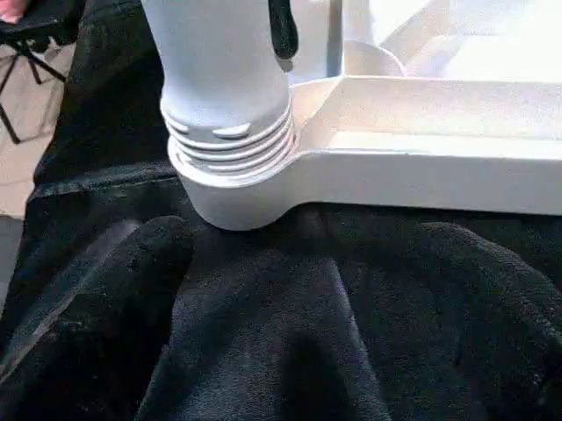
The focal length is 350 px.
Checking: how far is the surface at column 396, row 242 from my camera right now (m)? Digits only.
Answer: 0.151
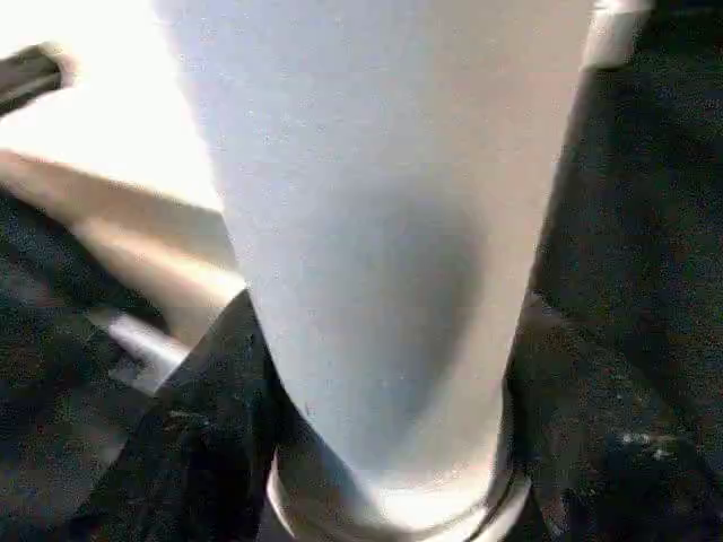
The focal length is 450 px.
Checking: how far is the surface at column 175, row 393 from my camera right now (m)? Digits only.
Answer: 0.068
